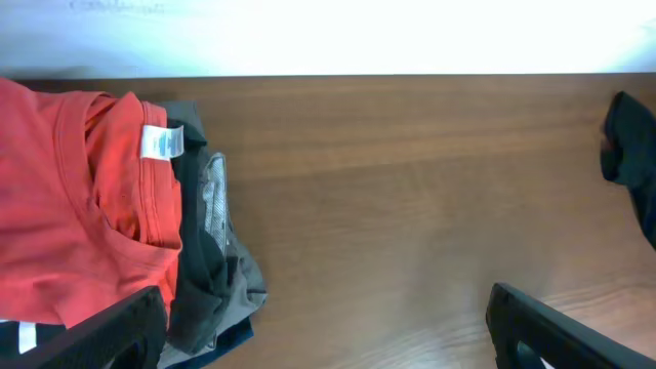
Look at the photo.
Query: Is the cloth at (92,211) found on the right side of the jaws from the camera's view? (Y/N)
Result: N
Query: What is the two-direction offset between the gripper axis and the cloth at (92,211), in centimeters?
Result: left: 19.6, down: 6.8
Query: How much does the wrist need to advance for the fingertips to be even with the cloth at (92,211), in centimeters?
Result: 16.5
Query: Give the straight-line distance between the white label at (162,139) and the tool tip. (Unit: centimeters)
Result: 26.1
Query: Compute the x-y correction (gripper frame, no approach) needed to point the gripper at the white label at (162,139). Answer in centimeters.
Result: left: 14.9, down: 2.2
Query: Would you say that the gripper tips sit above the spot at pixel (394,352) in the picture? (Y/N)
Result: Y
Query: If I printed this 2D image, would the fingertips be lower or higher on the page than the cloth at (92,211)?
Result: lower
